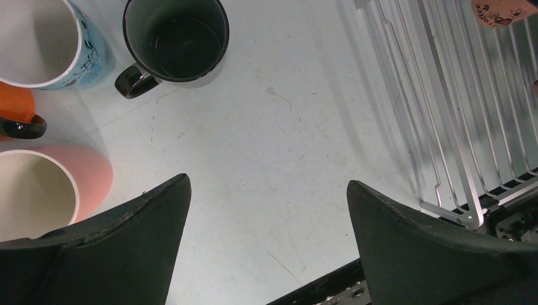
> Which way, leftward or rightward in the camera's view, must the orange mug located at (x=23, y=125) be slid to knock into the dark cup located at (x=176, y=30)?
Rightward.
> If a pan meant to centre the orange mug located at (x=23, y=125) went the right way but far too far, which edge of the view would the orange mug located at (x=23, y=125) drift toward, right or left?
Right.
> Approaching the pink-handled mug located at (x=54, y=177) to sweep it apart from the dark cup located at (x=176, y=30): come at it from the right or left, in camera terms?
Right.
> If the image were flipped top to bottom before planning, on which side, right or left, would the rack located at (x=462, y=67) appear?
Right.
